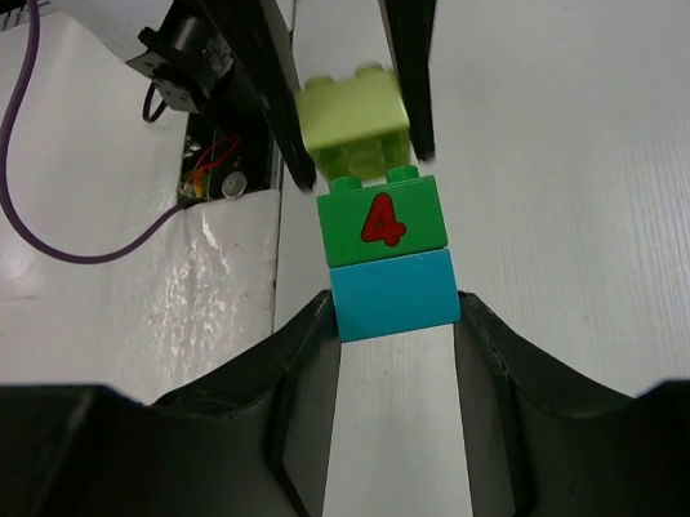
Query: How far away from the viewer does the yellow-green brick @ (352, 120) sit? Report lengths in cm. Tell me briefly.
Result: Close to 14.9 centimeters.
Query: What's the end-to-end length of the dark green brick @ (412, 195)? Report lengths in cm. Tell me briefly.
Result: Somewhere around 3.1 centimeters.
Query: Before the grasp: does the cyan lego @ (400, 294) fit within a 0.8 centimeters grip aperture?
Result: No
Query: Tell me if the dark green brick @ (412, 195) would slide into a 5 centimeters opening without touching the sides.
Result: Yes
